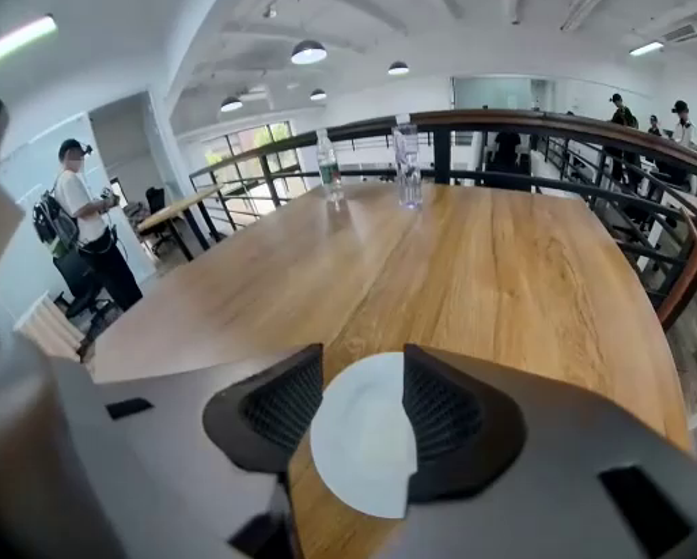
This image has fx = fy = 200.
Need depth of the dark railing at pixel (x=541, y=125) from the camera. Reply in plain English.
Seen from the camera, the dark railing at pixel (x=541, y=125) lies at a depth of 35.4 cm.
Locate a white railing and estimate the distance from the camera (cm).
This photo doesn't show any white railing.
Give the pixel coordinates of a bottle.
(x=330, y=165)
